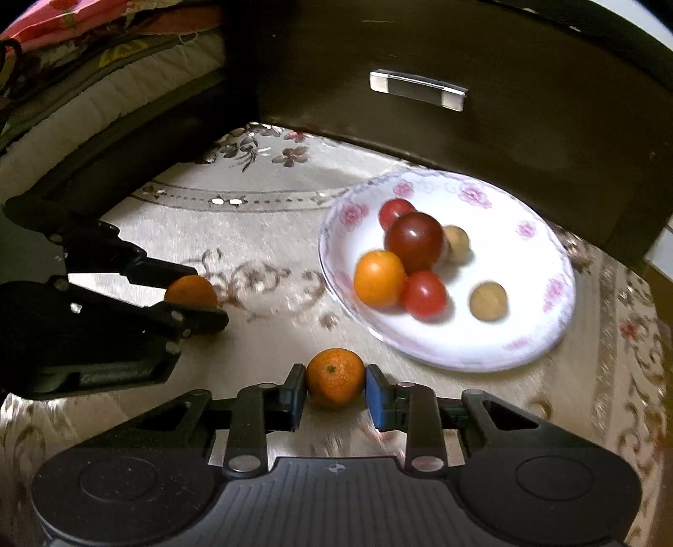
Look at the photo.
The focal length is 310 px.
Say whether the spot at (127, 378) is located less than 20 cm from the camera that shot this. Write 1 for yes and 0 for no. 1
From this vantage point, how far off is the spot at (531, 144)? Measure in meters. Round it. 0.21 m, roughly.
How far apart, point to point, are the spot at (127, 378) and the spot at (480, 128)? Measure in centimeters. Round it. Around 31 cm, point to point.
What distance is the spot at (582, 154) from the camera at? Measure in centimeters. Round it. About 19 cm.
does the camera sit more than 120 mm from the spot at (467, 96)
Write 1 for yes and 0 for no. 1
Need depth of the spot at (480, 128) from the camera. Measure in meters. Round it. Its depth is about 0.23 m.
